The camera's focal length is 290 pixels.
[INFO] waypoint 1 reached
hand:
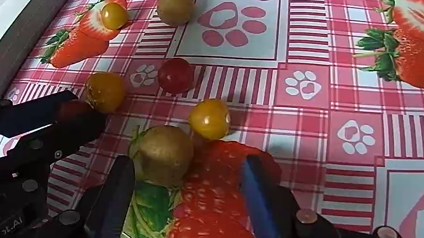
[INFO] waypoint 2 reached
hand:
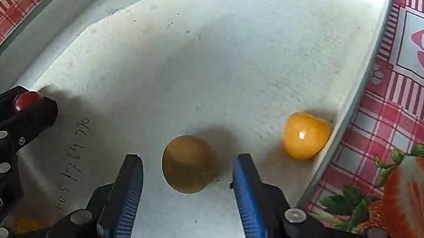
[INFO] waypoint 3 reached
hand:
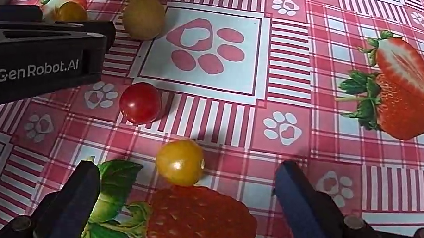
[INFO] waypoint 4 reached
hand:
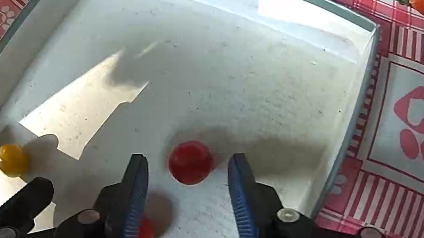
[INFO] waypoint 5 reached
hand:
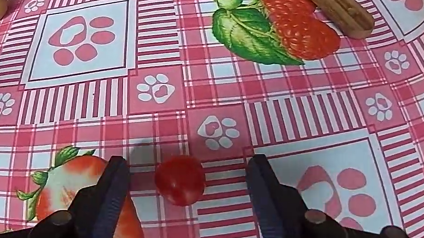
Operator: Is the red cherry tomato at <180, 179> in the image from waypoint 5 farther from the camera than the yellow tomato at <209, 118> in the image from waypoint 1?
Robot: nope
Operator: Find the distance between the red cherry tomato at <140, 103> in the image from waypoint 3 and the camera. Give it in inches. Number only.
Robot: 5.1
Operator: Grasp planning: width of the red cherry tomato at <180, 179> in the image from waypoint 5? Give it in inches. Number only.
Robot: 0.8
